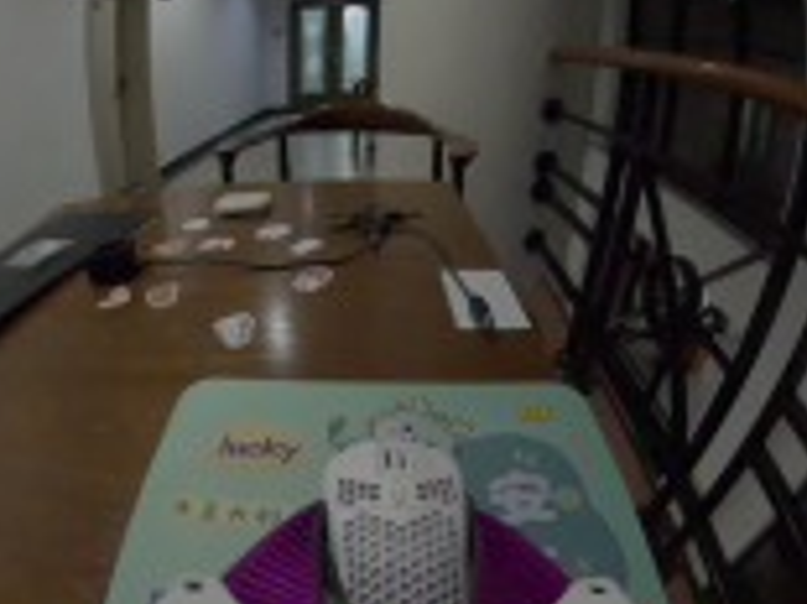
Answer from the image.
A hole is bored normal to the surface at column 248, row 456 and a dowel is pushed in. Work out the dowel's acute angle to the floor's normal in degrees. approximately 2°
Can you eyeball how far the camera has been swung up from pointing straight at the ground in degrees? approximately 59°
